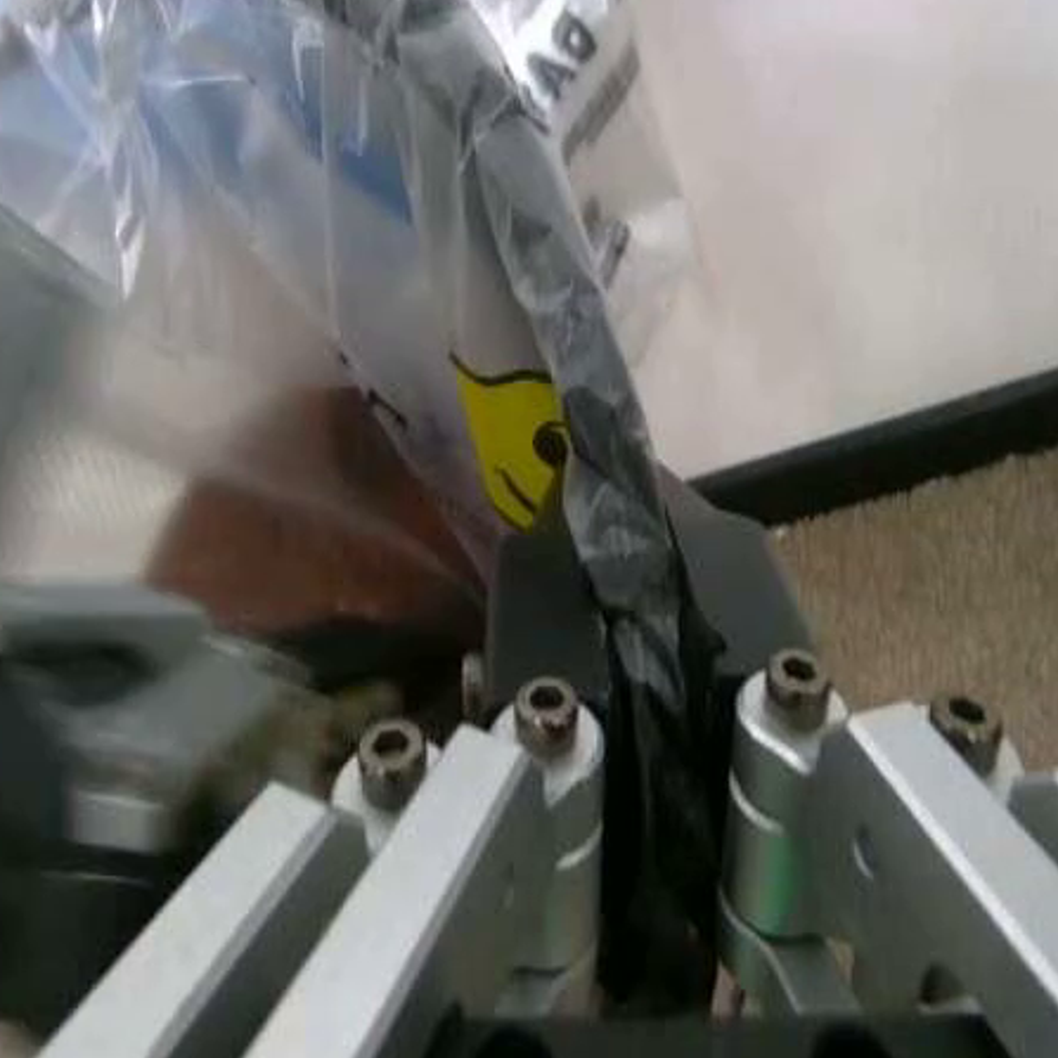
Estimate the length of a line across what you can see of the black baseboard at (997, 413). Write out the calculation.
Actual size ≈ 4.3 cm
Edge pixels: (990, 388), (1010, 454)
Size in the image = √((1010 − 990)² + (454 − 388)²) = 69 px
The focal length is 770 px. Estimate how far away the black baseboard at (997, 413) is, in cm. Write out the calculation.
Depth = focal length × actual size / size in the image = 770 × 4.3 / 69 = 48.0 cm
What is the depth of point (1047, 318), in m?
0.45
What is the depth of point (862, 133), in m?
0.39
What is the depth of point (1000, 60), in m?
0.37
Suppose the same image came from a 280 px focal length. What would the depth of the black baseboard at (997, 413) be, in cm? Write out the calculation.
Depth = focal length × actual size / size in the image = 280 × 4.3 / 69 = 17.4 cm
